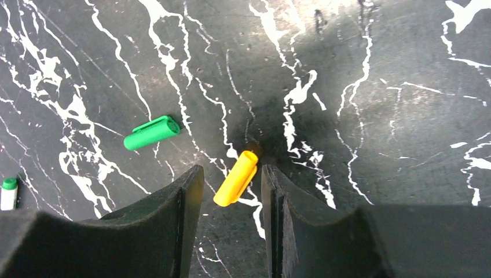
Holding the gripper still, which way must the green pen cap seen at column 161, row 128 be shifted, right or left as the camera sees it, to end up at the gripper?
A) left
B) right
B) right

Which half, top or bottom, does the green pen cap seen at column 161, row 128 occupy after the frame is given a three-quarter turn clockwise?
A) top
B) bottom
B) bottom

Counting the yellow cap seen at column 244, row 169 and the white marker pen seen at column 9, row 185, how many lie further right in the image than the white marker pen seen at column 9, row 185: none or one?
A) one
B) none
A) one

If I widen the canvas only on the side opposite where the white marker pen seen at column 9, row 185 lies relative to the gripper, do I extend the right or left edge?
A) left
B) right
B) right

